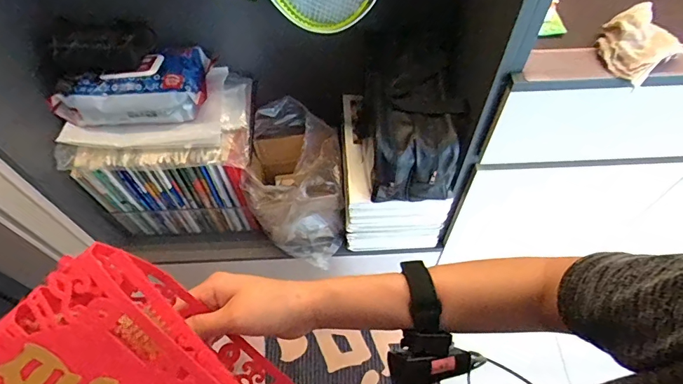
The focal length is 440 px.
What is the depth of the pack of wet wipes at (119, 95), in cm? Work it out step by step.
Edges: (49, 98), (206, 84)
Actual size ≈ 31.0 cm
Size in the image = √((206 − 49)² + (98 − 84)²) = 158 px
Distance = focal length × actual size / size in the image = 440 × 31.0 / 158 = 86.3 cm
